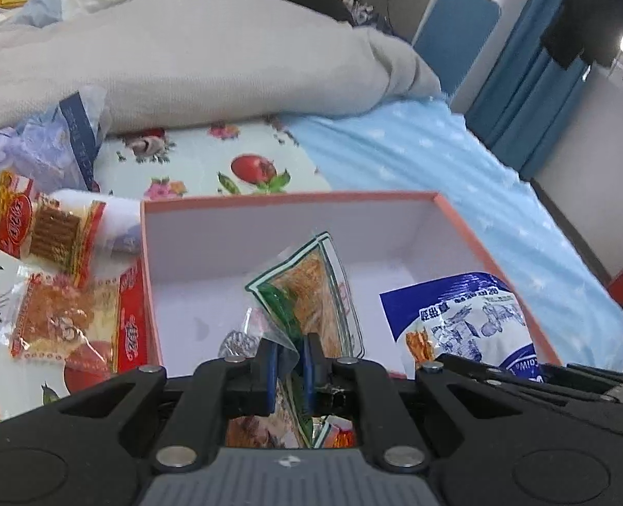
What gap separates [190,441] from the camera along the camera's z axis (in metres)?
0.062

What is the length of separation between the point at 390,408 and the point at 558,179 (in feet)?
8.173

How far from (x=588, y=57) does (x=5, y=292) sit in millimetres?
1829

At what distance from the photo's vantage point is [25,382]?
0.873 ft

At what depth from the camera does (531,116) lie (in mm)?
1928

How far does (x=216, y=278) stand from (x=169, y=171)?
19.3cm

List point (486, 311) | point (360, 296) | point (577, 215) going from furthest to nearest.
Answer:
point (577, 215)
point (360, 296)
point (486, 311)

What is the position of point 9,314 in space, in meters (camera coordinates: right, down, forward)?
(-0.304, 0.063, 0.299)

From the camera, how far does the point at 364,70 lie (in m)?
0.751

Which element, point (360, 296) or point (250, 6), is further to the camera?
point (250, 6)

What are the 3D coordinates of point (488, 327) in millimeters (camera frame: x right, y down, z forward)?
(101, 43, 201)

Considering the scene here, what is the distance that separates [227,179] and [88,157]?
197 mm

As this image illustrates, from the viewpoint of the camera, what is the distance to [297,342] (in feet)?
0.470

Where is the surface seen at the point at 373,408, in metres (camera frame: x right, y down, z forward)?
(0.014, 0.034, 0.079)

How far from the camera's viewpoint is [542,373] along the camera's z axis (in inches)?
7.37

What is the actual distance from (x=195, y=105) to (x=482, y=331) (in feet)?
1.731

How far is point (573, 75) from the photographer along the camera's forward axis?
63.07 inches

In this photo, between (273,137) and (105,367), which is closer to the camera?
(105,367)

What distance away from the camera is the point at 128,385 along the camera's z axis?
0.275 ft

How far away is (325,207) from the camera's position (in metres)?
0.389

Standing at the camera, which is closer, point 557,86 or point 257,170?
point 257,170

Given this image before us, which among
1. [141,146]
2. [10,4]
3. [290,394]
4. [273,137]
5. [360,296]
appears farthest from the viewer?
[10,4]

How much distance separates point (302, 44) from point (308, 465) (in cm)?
79.0
